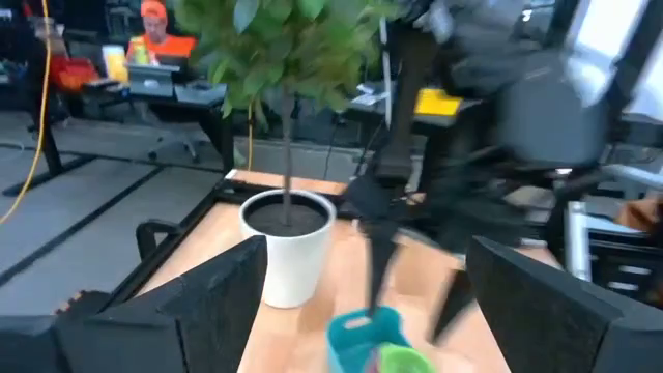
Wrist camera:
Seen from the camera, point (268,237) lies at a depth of 41.7 centimeters.
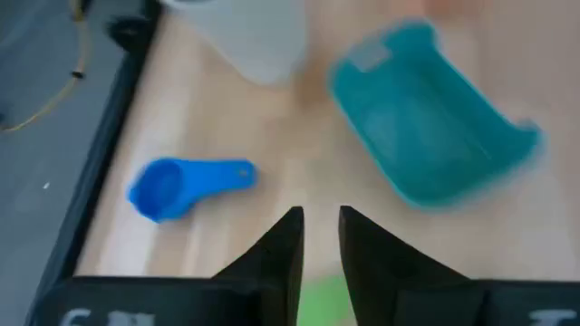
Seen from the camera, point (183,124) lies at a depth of 38.2 centimeters.
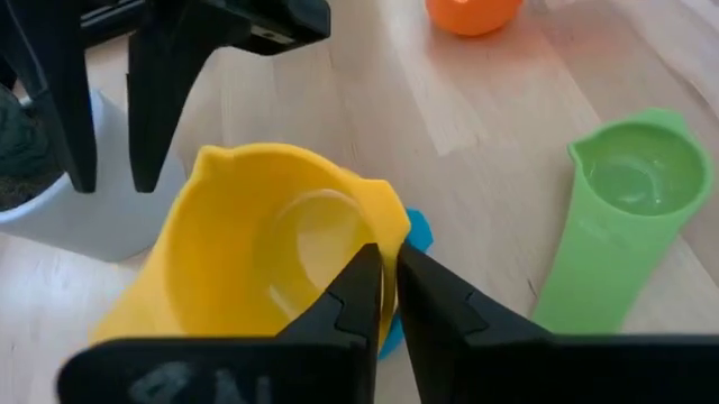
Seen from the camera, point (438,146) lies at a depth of 22.3 centimeters.
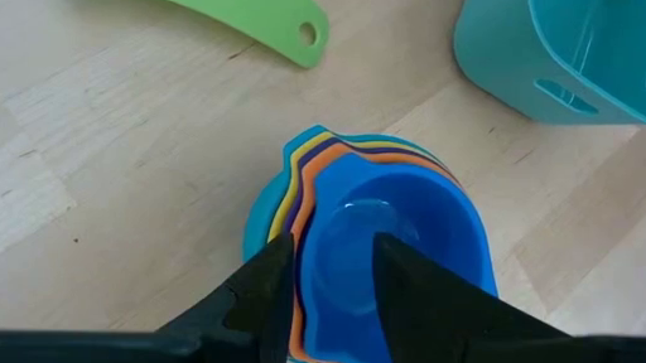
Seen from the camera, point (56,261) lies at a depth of 15.3 centimeters.
